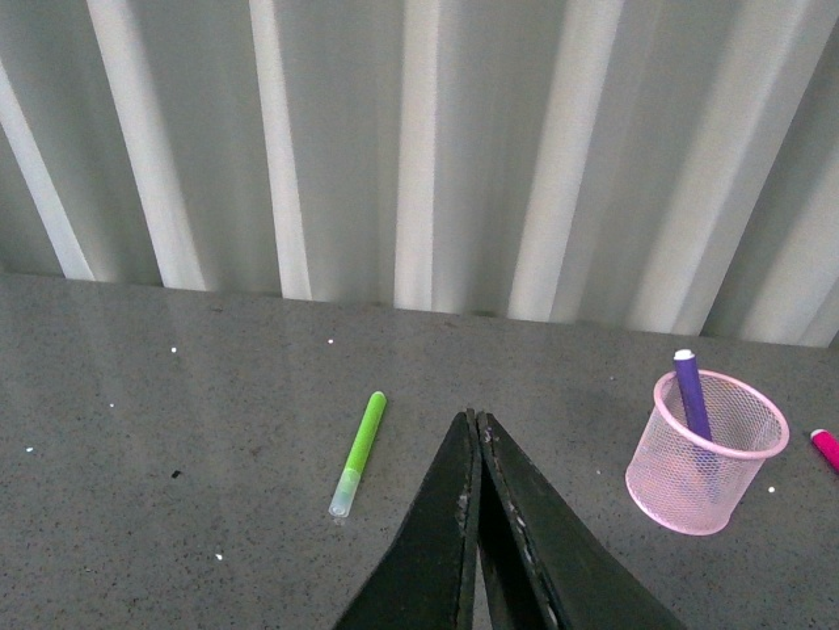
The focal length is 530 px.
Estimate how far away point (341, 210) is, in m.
0.617
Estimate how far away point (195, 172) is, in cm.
59.9
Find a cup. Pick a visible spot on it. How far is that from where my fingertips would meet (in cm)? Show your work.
Where the fingertips would meet: at (465, 433), depth ~ 10.2 cm
Cup: at (707, 450), depth ~ 35.1 cm
Forward = object depth - fingertip depth = 35.1 - 10.2 = 24.9 cm
Right of the fingertips ~ 18.6 cm
Down from the fingertips ~ 6.5 cm
Distance = sqrt(forward**2 + right**2 + down**2) = sqrt(24.9**2 + 18.6**2 + 6.5**2) = 31.8 cm
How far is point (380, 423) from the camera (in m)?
0.484
